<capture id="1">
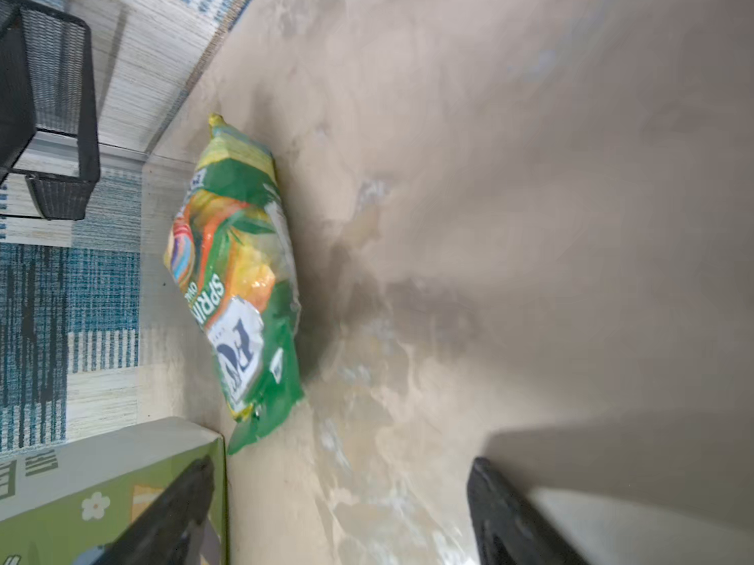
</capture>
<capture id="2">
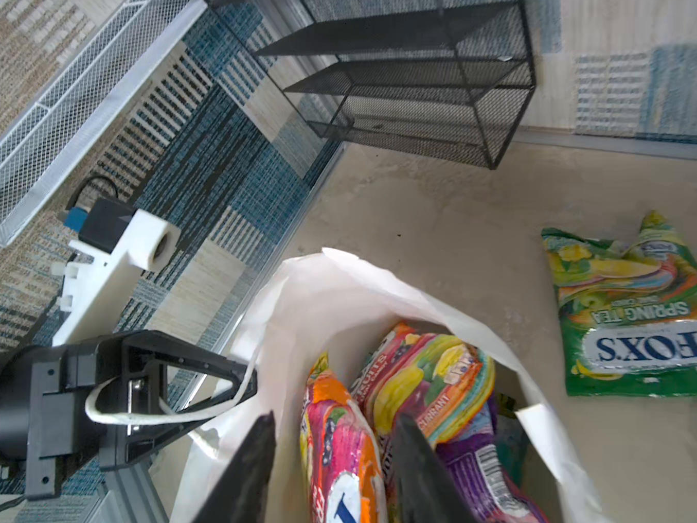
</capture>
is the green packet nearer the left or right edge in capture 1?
Left

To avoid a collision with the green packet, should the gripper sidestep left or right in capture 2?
Left

